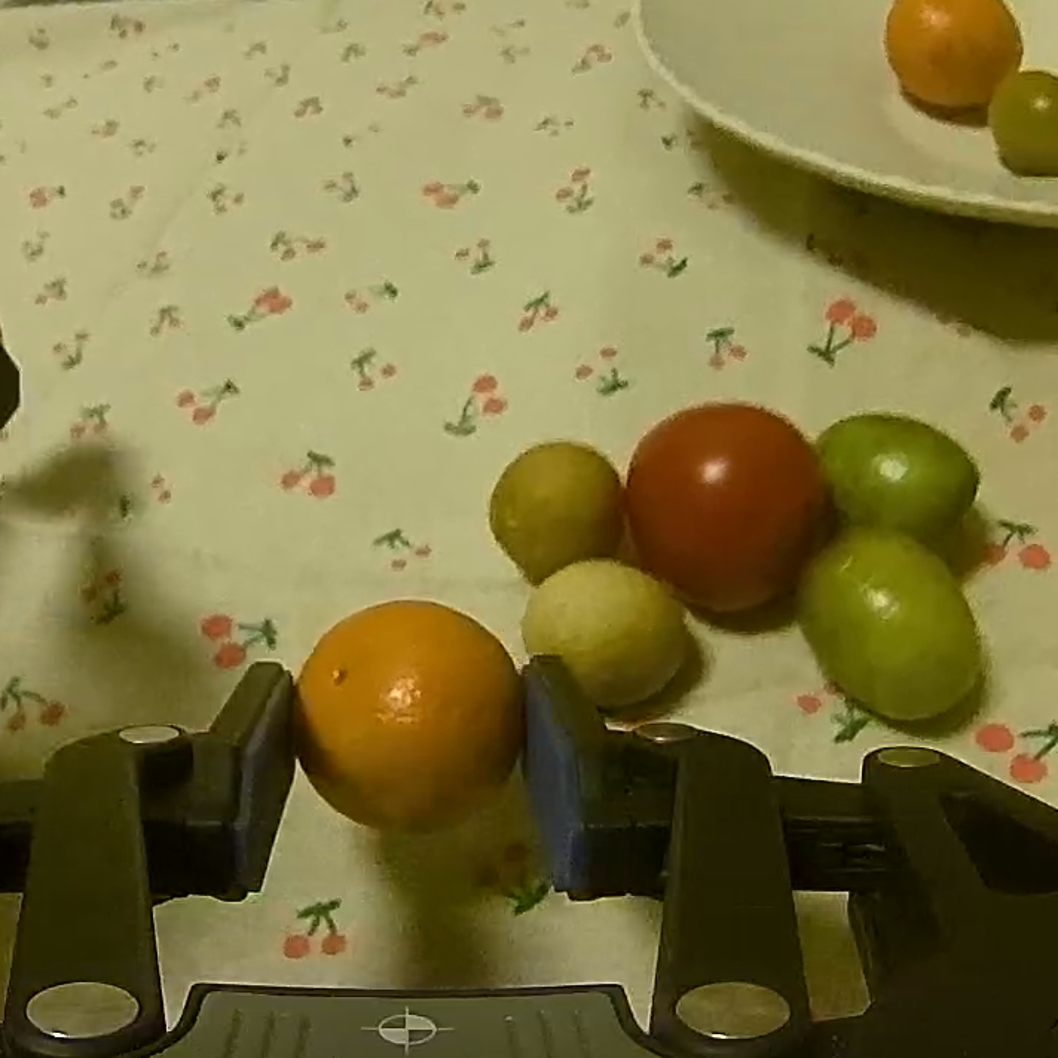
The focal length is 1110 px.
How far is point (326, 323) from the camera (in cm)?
28.9
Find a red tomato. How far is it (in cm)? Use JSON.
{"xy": [725, 495], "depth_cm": 18.3}
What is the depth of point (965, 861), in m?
0.070
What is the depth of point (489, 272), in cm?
28.9
